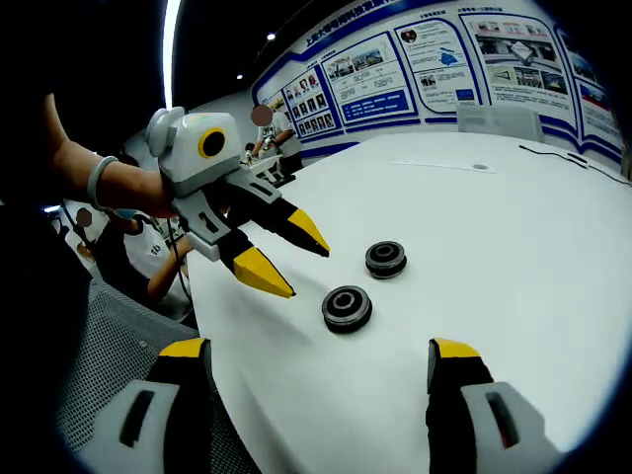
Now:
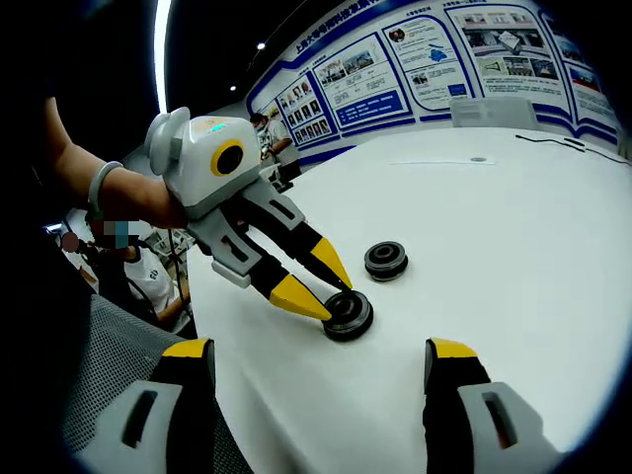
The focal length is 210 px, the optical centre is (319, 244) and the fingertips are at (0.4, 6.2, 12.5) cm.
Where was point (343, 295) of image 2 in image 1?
[344, 290]
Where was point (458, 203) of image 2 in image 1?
[458, 209]
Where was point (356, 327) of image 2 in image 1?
[355, 321]
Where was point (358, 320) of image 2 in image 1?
[357, 314]
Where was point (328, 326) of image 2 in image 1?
[328, 318]
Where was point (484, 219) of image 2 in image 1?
[482, 226]
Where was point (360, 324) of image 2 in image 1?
[359, 318]
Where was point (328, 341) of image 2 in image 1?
[326, 333]
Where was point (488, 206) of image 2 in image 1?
[486, 214]
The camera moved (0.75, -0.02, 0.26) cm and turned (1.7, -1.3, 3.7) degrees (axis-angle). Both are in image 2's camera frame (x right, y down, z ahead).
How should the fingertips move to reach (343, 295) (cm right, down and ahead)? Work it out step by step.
Match in image 1: (344, 290)
Lens distortion: small
Corrected for the turn = (344, 290) rotated by (-1.7, 1.3, -3.7) degrees = (352, 295)
Disparity in x = 352 - 343 = 9 px, too small to triangulate
Depth by eye ≈ 17.2 cm
Right of the camera = (x - centre x) · depth / focal length = (343 - 319) · 17.2 / 210 = 2.0 cm
Down from the camera = (y - centre y) · depth / focal length = (295 - 244) · 17.2 / 210 = 4.2 cm
From the fingertips = (right, down, depth) - fingertips = (2.0, 4.2, 17.2) - (0.4, 6.2, 12.5) = (1.6, -2.0, 4.7) cm
Between the fingers? no
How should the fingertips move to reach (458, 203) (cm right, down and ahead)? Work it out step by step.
Match in image 1: (458, 209)
Lens distortion: too large to triangulate
Depth by eye ≈ 24.7 cm
Right of the camera ≈ 19.7 cm
Down from the camera ≈ -5.7 cm
From the fingertips = (right, down, depth) - fingertips = (19.7, -5.7, 24.7) - (0.4, 6.2, 12.5) = (19.3, -11.9, 12.2) cm
Between the fingers? no
